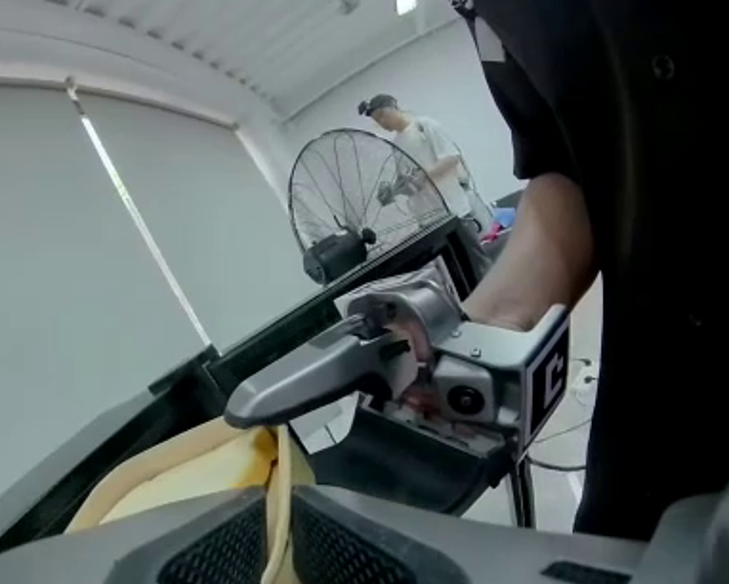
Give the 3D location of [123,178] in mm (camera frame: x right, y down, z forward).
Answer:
(-1047, -585, 1000)

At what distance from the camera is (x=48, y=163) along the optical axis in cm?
65.9

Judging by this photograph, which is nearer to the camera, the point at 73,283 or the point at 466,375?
the point at 466,375

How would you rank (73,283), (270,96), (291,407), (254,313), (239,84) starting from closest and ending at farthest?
1. (291,407)
2. (73,283)
3. (254,313)
4. (239,84)
5. (270,96)

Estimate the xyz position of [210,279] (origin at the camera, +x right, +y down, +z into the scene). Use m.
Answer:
(-0.769, -0.085, 1.328)

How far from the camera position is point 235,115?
2253 millimetres

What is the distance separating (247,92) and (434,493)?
3.196 meters

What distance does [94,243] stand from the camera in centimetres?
76.9

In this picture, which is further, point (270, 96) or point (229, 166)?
point (270, 96)

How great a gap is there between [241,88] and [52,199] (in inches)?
87.55

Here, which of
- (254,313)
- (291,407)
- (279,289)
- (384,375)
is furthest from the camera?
(279,289)

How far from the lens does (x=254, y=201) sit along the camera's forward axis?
6.925 feet

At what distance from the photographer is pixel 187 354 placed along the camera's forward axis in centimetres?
100.1

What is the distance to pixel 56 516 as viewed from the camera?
0.278ft

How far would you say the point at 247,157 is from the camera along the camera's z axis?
2330 millimetres

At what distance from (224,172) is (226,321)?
3.953 ft

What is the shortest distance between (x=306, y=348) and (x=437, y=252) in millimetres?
293

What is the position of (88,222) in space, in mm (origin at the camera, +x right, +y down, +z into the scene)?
(-1001, -323, 771)

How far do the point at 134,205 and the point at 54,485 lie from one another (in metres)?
1.334

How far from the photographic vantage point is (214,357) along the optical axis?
261 millimetres

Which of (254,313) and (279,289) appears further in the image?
(279,289)

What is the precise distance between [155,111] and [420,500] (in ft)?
7.248

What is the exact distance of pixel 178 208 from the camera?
128.5cm
